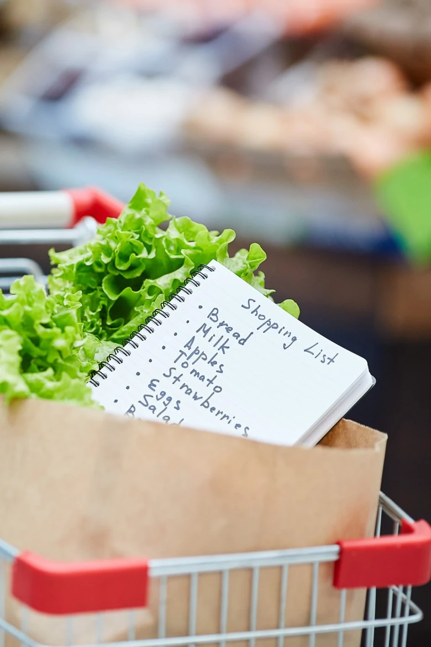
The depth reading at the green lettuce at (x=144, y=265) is 1002 millimetres.
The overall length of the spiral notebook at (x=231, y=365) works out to 198 millimetres.
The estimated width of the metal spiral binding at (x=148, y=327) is 12 millimetres.
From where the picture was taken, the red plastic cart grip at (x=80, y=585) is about 767 millimetres away.
